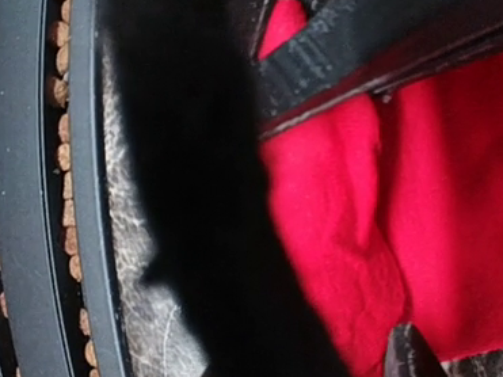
<question>Which half of the picture would contain the black edge rail at (x=42, y=297), right or left, after a flip that keeps the left and right edges where they are?</question>
<answer>left</answer>
<question>Sharing only one half of the picture, right or left, which half would mostly show the red fabric at (x=452, y=206)?</question>
<answer>right</answer>
